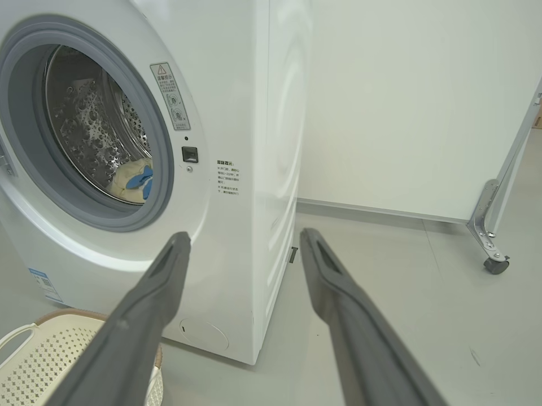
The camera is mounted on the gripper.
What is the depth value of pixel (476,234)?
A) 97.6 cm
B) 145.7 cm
A

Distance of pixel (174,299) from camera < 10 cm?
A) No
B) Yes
B

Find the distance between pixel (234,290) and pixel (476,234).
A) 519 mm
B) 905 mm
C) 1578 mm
B

